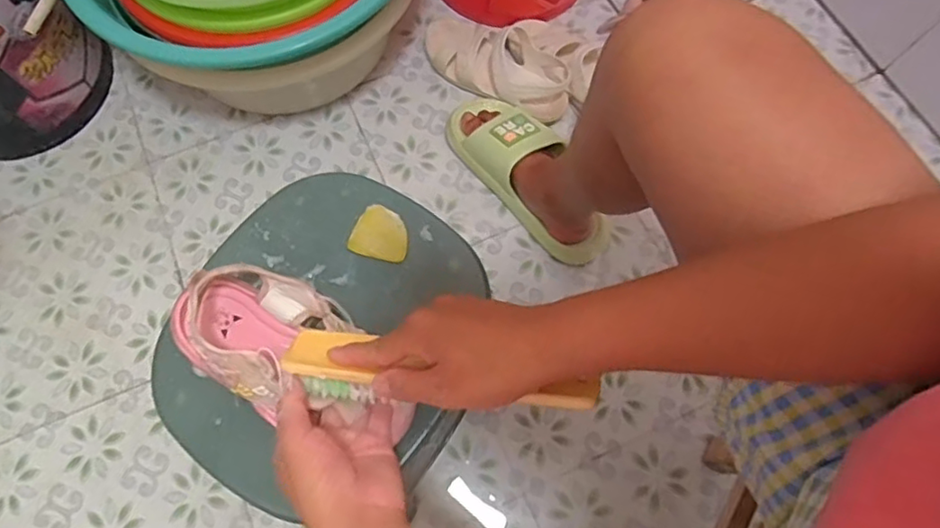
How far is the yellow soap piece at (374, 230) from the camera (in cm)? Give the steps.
Opposite edges: (347, 239), (408, 239)
Actual size ~ 5.3 cm
Apparent size = 408 - 347 = 61 px
Focal length ~ 610 px
Distance = focal length * actual size / apparent size = 610 * 5.3 / 61 = 53.0 cm
